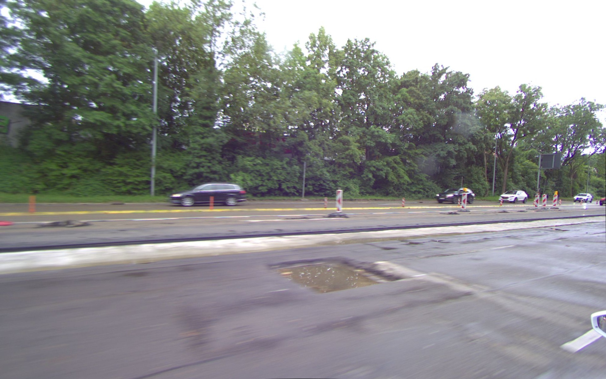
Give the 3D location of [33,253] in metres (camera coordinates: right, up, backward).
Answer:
(-5.49, -1.19, -6.29)

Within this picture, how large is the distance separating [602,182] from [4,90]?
108m

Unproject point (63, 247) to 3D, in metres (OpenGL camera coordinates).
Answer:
(-5.24, -1.16, -6.74)

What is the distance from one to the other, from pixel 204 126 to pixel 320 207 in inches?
410

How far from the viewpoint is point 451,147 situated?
1443 inches

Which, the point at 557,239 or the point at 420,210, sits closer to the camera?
the point at 557,239

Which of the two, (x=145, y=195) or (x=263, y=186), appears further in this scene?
(x=263, y=186)

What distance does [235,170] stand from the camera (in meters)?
25.1

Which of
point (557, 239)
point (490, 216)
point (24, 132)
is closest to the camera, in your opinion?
point (557, 239)

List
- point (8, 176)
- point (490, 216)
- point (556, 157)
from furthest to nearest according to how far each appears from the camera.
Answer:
point (556, 157) → point (8, 176) → point (490, 216)

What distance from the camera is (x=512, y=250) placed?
8.07 meters

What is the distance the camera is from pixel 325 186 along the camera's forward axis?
2988 cm

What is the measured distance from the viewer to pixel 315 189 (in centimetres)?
3049

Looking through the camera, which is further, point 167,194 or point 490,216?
point 167,194

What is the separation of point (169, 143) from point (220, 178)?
5.30 meters

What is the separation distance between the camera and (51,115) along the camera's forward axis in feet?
68.8

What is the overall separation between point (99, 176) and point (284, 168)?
13.5 metres

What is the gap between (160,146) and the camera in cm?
2435

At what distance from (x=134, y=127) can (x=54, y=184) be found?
5.81m

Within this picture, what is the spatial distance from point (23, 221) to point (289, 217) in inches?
350

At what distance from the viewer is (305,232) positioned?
32.6ft

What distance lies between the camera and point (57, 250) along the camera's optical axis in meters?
6.54

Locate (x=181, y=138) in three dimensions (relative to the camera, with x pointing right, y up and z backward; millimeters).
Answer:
(-10238, 4219, -25596)
